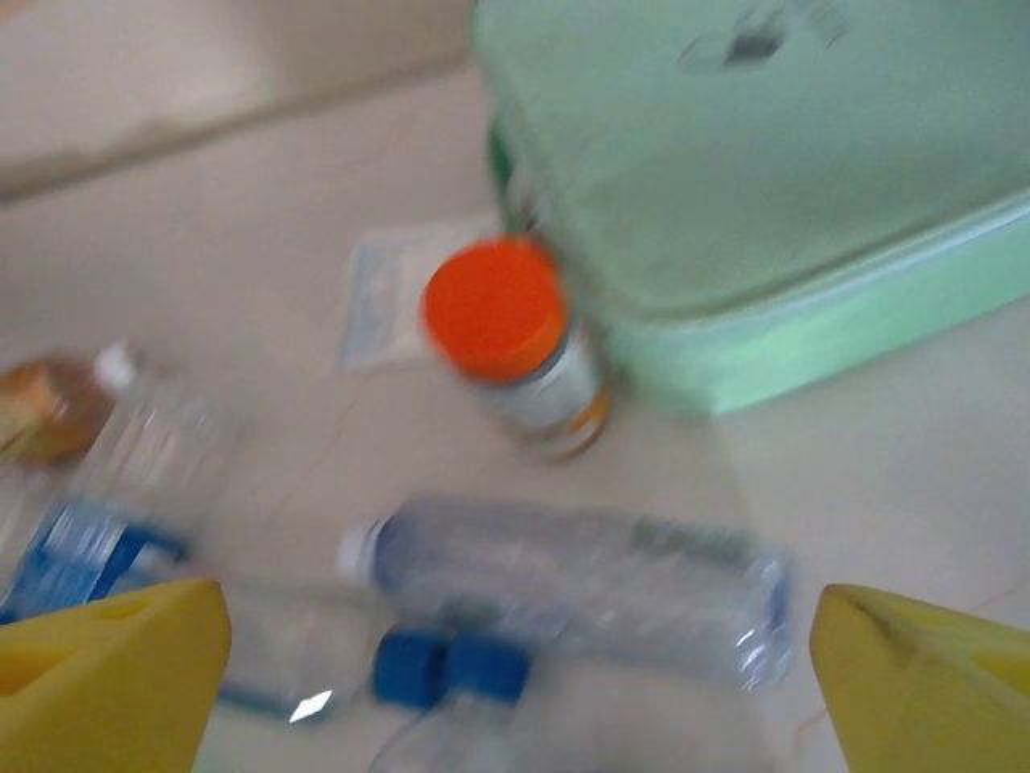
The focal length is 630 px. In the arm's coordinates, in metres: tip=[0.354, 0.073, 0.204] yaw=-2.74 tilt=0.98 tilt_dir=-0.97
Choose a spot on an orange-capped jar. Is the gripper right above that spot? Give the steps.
Orange-capped jar: at (499, 321)
Where the gripper would land: (651, 679)
Gap right in the image ≈ -0.030 m
Gap up in the image ≈ 0.107 m
Image right, in the arm's axes = (cos(yaw), sin(yaw)) = (cos(-2.74), sin(-2.74)) = (-0.920, -0.391)
Image up, in the arm's axes = (-sin(yaw), cos(yaw)) = (0.391, -0.920)
Move = gap right · image right + gap up · image up = -0.030 · (-0.920, -0.391) + 0.107 · (0.391, -0.920) = (0.069, -0.087) m
Target = tip + move = (0.354, 0.073) + (0.069, -0.087) = (0.423, -0.014) m
Length of the move = √(0.069² + (-0.087)²) = 0.111 m
Lined up (within 0.02 m)? 0.111 ≥ 0.02, so no
